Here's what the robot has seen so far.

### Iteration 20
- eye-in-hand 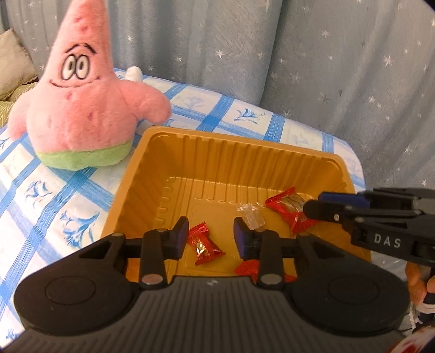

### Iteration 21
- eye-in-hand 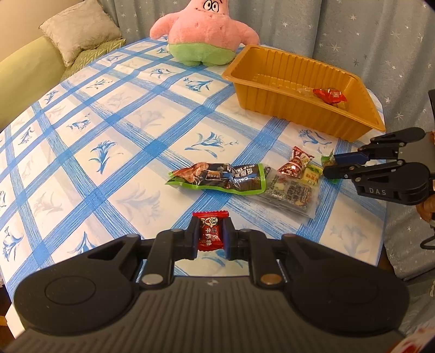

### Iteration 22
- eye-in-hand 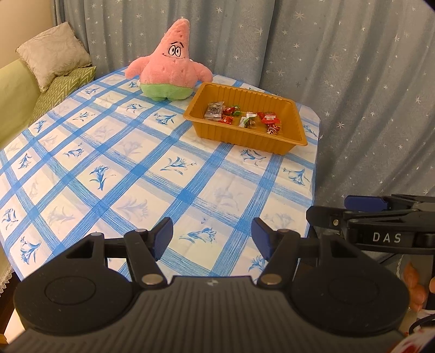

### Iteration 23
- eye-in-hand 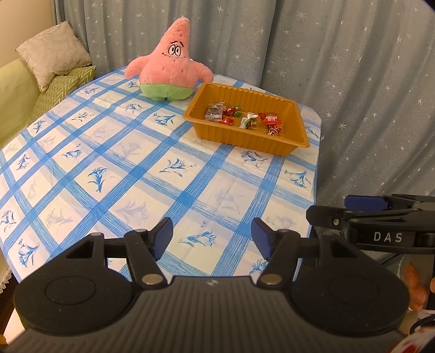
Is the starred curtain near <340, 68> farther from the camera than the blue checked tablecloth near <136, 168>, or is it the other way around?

the starred curtain

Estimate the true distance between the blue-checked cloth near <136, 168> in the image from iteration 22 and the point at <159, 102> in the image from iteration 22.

about 26.0 centimeters

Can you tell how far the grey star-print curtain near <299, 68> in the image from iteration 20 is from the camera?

about 39.2 centimeters

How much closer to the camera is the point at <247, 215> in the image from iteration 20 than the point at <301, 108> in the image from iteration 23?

40.6 centimeters

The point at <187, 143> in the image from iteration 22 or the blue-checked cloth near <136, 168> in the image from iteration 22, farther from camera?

the point at <187, 143> in the image from iteration 22

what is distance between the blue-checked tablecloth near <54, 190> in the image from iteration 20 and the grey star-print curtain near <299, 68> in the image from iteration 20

about 53.6 centimeters

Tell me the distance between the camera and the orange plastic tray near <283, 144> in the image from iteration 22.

about 42.5 centimeters

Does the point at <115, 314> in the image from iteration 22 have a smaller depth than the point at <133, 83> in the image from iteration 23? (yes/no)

yes

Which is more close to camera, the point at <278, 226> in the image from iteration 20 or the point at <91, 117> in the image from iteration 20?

the point at <91, 117> in the image from iteration 20

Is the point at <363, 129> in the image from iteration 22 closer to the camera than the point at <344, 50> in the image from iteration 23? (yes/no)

no

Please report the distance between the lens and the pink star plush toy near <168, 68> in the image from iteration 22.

about 47.6 centimeters

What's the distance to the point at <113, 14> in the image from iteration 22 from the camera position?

about 74.3 centimeters

